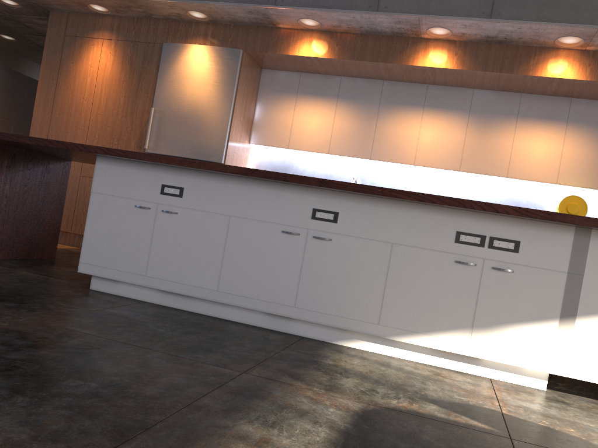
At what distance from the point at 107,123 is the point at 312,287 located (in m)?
4.03

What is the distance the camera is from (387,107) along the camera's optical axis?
5723 mm

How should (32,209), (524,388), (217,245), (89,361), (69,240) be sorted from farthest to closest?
(69,240), (32,209), (217,245), (524,388), (89,361)

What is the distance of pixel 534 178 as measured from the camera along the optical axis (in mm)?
5337

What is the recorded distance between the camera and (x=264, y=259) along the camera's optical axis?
319 centimetres

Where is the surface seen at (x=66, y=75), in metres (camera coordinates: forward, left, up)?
(6.08, 3.00, 1.88)

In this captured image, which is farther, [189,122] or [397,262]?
[189,122]

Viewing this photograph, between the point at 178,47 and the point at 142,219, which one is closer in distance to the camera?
the point at 142,219

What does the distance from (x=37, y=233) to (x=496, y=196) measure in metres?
4.54

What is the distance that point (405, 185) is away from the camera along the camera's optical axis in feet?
19.3

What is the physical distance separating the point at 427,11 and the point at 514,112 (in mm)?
1507

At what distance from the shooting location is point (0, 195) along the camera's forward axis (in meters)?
4.08

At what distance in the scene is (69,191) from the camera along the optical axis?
19.7 feet

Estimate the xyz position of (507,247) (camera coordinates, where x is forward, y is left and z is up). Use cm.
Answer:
(285, -103, -7)

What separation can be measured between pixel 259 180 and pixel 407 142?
9.37ft

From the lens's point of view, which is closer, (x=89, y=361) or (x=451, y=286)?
(x=89, y=361)

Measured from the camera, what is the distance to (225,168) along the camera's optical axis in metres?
3.15

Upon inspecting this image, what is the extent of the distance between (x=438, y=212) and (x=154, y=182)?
183 cm

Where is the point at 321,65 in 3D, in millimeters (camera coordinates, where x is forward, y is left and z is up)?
(5595, -3, 1844)

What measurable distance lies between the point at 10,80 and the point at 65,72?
1612 millimetres

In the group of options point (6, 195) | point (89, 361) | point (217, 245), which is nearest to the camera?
point (89, 361)

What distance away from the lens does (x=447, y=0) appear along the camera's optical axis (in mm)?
4581

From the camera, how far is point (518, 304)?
112 inches
